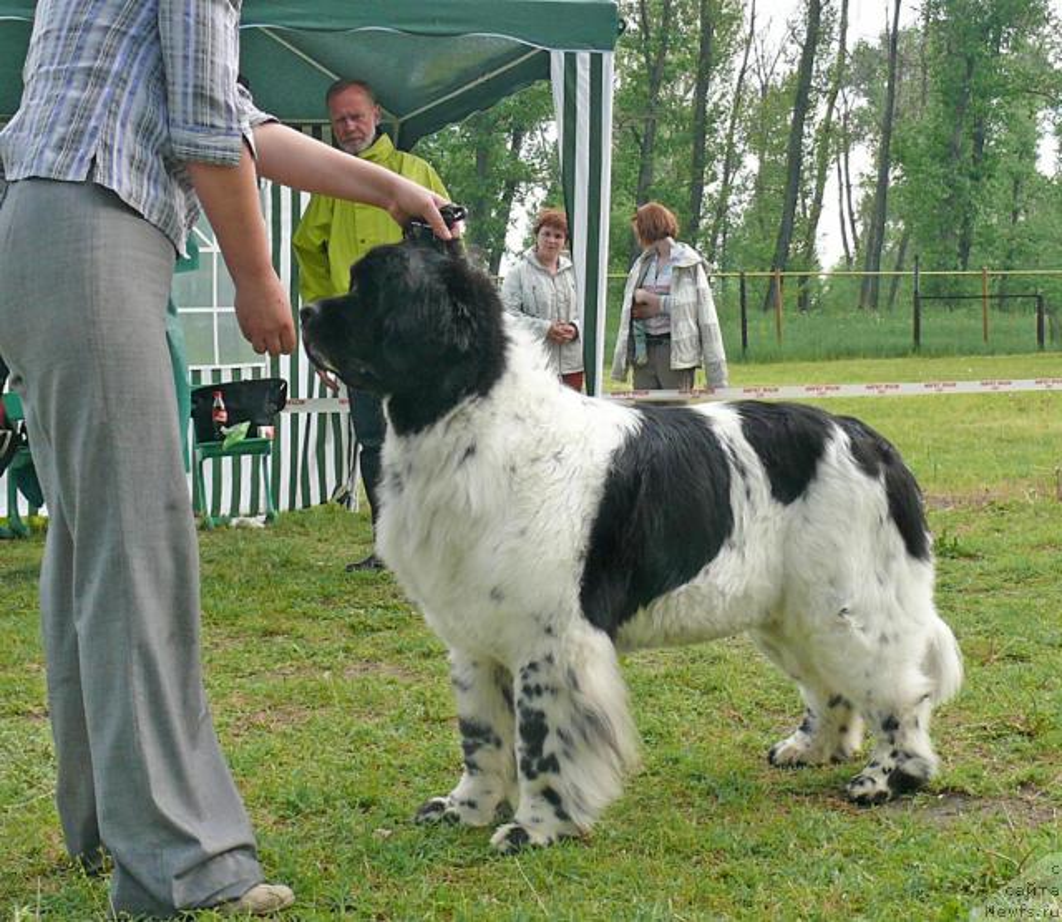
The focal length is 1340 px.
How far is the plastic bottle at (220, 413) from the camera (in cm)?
891.4
